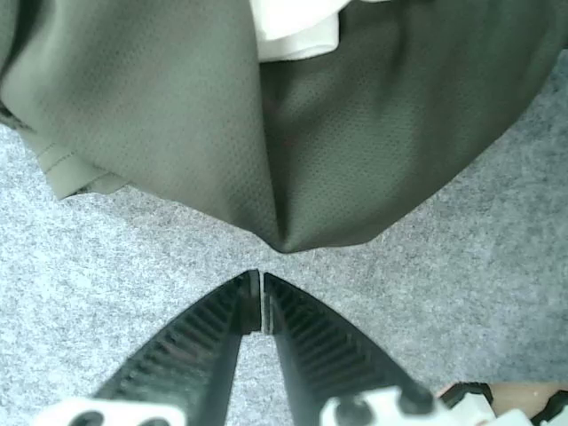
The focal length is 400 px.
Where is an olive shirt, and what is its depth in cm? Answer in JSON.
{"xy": [356, 133], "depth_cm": 11.7}
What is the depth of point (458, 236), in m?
0.194
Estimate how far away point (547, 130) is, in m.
0.177
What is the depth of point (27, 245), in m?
0.210
